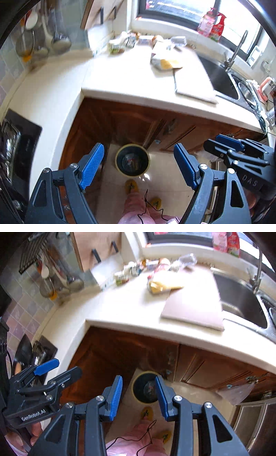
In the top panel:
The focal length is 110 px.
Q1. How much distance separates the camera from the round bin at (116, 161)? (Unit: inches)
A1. about 27.0 in

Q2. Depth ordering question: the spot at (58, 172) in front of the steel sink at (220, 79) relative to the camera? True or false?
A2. true

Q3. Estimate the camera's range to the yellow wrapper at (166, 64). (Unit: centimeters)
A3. about 31.8 cm

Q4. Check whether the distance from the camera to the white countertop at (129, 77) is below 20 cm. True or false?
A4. false

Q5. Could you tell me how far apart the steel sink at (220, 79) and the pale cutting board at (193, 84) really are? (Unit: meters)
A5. about 0.486 m

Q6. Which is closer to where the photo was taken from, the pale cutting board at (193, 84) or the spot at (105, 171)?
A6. the pale cutting board at (193, 84)

